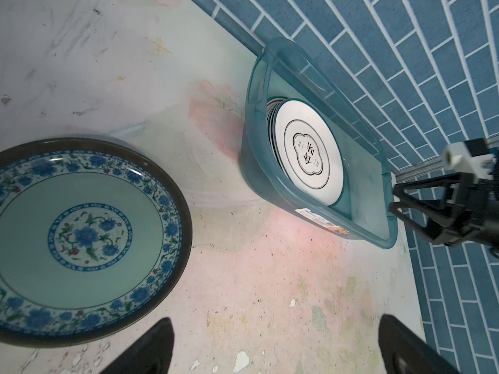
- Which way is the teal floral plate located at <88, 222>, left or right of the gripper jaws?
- The teal floral plate located at <88, 222>? left.
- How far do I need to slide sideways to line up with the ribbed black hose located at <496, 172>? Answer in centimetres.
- From here, 28.1 cm to the right.
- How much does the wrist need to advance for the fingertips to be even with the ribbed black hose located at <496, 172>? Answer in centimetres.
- Estimated 19.0 cm.
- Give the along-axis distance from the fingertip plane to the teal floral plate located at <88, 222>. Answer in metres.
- The teal floral plate located at <88, 222>: 0.091 m.
